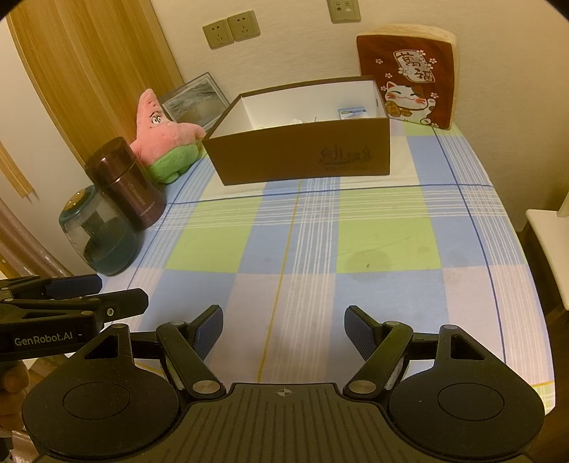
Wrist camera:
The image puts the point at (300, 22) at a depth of 555 millimetres.
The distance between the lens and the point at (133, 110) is 549 millimetres.
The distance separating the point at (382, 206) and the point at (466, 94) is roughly 633 millimetres.
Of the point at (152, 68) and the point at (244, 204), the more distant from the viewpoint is the point at (152, 68).
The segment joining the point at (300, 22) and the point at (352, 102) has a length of 308 millimetres.
